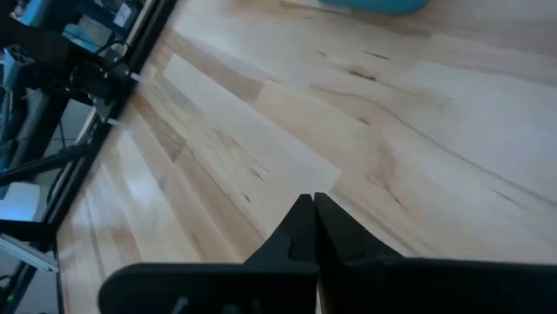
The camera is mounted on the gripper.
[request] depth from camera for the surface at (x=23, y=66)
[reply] It's about 48.3 cm away.
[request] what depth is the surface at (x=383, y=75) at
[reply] Around 24.1 cm.
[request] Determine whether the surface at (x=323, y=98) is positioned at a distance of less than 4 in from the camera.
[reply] No
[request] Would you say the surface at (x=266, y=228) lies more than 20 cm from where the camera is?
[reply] Yes
